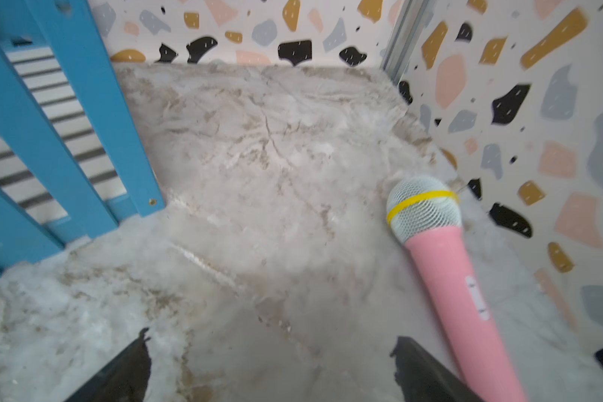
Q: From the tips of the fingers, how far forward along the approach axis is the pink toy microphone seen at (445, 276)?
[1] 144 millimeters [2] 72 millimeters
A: [2]
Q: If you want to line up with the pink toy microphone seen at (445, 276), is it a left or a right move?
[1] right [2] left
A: [1]
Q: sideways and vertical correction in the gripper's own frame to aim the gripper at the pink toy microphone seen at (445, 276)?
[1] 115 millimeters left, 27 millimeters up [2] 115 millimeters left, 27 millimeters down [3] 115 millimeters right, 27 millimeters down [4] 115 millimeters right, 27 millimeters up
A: [3]
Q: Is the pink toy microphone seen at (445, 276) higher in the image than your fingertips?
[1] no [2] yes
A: [2]
